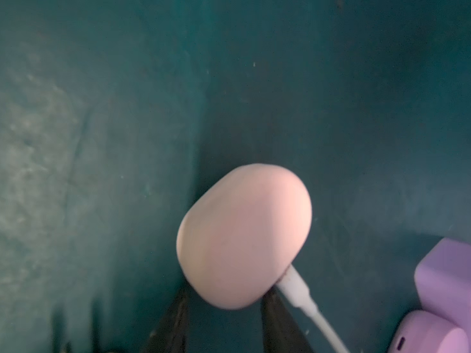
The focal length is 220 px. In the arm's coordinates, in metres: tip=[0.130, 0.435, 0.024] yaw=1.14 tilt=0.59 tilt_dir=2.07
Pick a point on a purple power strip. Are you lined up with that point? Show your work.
Purple power strip: at (465, 284)
Going straight down, the gripper lands at: (222, 302)
Gap right in the picture ≈ 0.168 m
Gap up in the picture ≈ -0.013 m (measured in the arm's xy plane; from this camera angle, the point appears above the landing spot)
Picture right, in the arm's axes = (cos(yaw), sin(yaw)) = (cos(1.14), sin(1.14)) = (0.418, 0.909)
Picture up, in the arm's axes = (-sin(yaw), cos(yaw)) = (-0.909, 0.418)
Move = gap right × picture right + gap up × picture up = 0.168 × (0.418, 0.909) + (-0.013) × (-0.909, 0.418) = (0.082, 0.147) m
Target = tip + move = (0.130, 0.435) + (0.082, 0.147) = (0.212, 0.582) m
Distance to move = √(0.082² + 0.147²) = 0.168 m
Lined up (within 0.02 m)? 0.168 ≥ 0.02, so no
